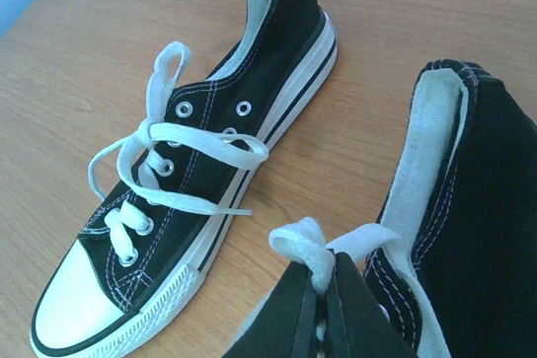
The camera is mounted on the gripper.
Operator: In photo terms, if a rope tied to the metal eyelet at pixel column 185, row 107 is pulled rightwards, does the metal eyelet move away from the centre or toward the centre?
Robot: toward the centre
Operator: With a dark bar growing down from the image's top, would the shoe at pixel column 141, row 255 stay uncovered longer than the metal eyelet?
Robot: yes
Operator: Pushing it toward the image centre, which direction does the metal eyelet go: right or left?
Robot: right
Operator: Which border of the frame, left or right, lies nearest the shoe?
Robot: left
